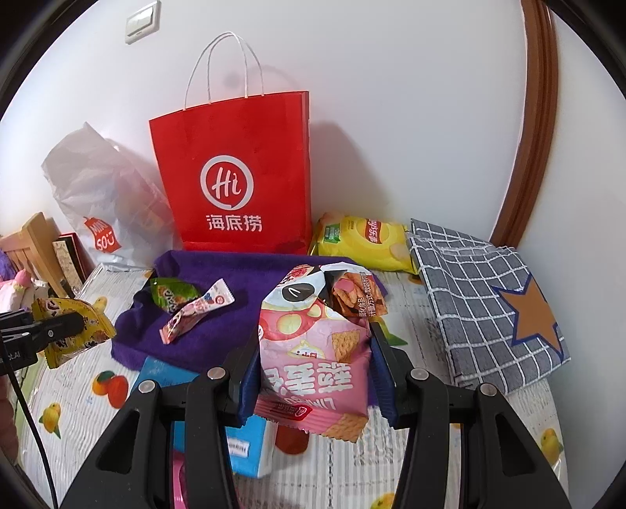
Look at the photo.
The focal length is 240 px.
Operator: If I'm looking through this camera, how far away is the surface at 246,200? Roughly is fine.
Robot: It's 32 cm away.
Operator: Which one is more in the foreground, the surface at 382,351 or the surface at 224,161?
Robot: The surface at 382,351 is the nearer one.
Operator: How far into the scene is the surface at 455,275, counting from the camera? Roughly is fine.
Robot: Close to 36 cm.
